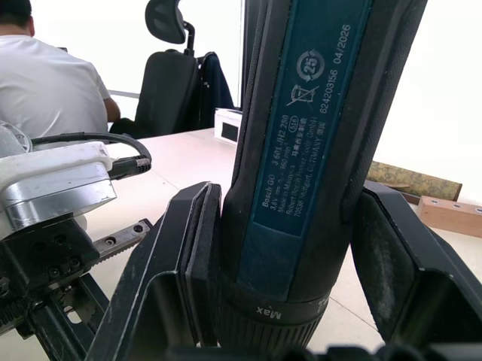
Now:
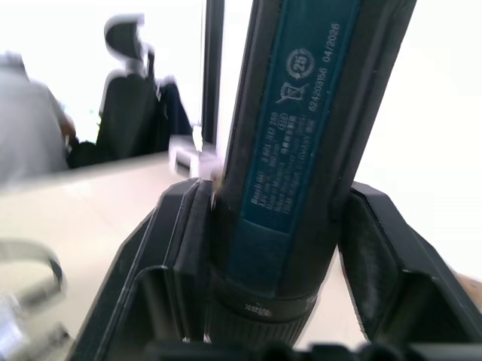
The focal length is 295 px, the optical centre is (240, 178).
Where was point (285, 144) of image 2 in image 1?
moved
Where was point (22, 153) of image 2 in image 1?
[67, 123]
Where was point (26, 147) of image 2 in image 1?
[71, 118]
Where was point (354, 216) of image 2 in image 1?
on the gripper
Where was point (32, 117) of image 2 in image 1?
[77, 89]
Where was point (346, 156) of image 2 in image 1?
on the gripper
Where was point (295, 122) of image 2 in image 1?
moved
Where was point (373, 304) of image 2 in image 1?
on the gripper
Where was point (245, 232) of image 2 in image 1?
on the gripper
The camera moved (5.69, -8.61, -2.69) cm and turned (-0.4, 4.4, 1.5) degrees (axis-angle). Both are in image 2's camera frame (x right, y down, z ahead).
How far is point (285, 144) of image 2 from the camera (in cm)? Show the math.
In image 1: it moved, so can't triangulate
Depth ≈ 6.6 cm
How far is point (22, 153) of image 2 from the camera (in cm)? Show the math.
In image 1: (67, 123)
Lens distortion: small
With the camera's turn undone = (67, 123) rotated by (0.4, -4.4, -1.5) degrees = (33, 123)
Parallax in y = 123 - 153 = -30 px
Pixels from centre = 123 - 178 = -55 px
Depth = (focal length * move down - pixels from centre * move ahead) / parallax = (295 * (-8.61) - (-55) * (-2.69)) / (-30) = (-2539.95 - 147.95) / (-30) = -2687.9 / (-30) = 89.6 cm
